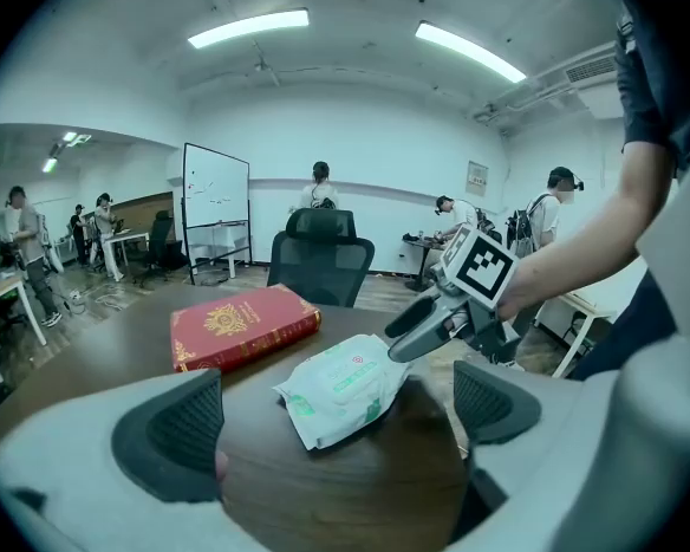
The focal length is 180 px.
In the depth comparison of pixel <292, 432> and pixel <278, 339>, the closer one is pixel <292, 432>.
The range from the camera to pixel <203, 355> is 0.21 m.
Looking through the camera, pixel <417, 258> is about 3.12 m away.
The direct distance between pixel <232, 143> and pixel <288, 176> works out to 1.20 m.
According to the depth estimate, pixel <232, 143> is 2.27 m from the camera.
